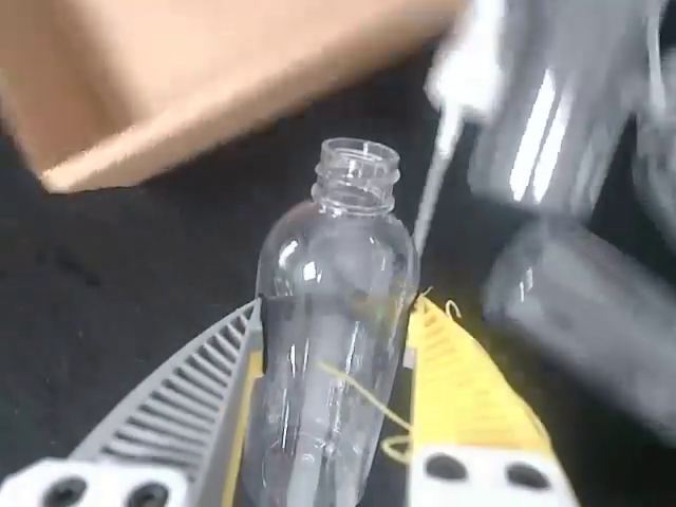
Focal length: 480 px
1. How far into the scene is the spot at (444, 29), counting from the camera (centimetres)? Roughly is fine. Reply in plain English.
Around 19 centimeters.
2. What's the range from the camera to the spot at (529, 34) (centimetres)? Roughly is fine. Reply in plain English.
Estimated at 18 centimeters.
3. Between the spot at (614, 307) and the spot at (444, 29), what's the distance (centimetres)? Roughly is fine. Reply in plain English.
approx 12 centimeters
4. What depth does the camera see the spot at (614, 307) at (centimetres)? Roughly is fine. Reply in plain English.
Depth: 17 centimeters.
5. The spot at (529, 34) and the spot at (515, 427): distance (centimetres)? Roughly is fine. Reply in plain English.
Close to 15 centimeters.
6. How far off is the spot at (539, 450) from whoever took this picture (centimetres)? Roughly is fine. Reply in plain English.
Close to 8 centimeters.
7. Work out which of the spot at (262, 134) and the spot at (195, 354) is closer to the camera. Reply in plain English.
Should be the spot at (195, 354).
